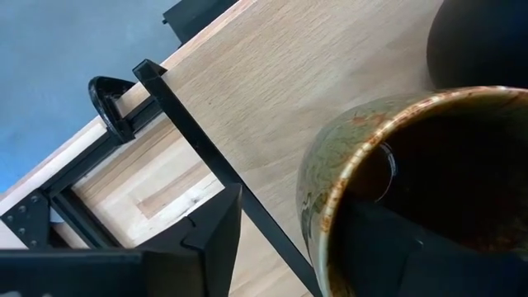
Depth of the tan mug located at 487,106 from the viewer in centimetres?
8.2 centimetres
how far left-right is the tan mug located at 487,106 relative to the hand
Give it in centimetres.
5.8 centimetres to the right
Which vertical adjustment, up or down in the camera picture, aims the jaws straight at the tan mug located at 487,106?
up
